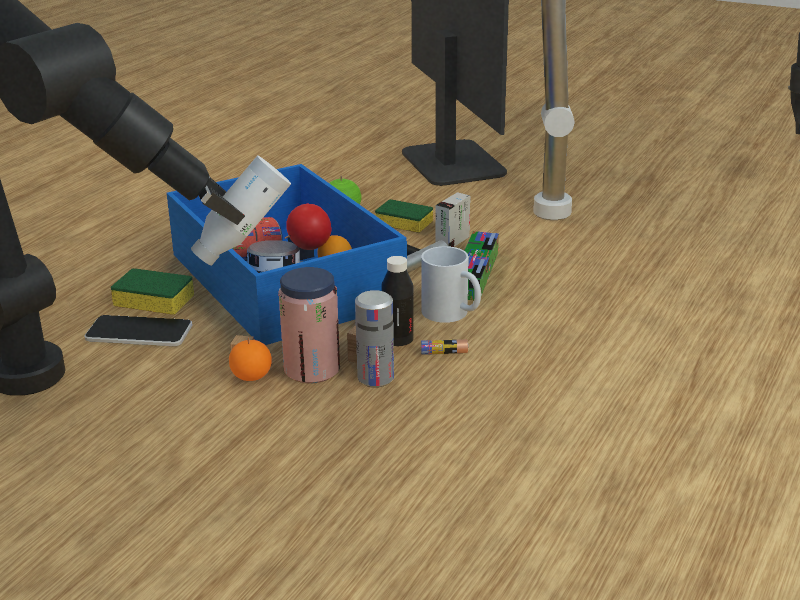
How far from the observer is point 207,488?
1431mm

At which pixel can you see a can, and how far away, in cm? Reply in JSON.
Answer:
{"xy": [272, 255], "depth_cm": 182.6}

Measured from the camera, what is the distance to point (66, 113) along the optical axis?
45.47 inches

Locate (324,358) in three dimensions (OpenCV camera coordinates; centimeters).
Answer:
(-10.8, 8.4, 162.8)

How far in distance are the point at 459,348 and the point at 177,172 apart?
0.642 metres

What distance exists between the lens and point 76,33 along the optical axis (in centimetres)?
114.9

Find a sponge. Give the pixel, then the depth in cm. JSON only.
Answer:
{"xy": [152, 291], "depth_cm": 183.1}

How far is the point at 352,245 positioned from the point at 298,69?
120.7cm

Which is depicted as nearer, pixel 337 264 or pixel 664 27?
pixel 337 264

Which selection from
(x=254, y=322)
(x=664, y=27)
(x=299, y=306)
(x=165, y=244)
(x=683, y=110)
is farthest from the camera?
(x=664, y=27)

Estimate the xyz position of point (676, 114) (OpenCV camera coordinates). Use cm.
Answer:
(65.1, -43.6, 267.8)

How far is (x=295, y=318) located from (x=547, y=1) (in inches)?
30.41

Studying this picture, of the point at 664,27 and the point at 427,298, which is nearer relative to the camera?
the point at 427,298

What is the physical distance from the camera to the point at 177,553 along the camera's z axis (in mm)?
1323

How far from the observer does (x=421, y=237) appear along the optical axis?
6.846 feet

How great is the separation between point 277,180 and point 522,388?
56.1cm

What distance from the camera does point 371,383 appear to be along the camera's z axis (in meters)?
1.628

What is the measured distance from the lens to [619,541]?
4.370 ft

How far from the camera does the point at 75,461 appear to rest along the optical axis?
148.5 centimetres
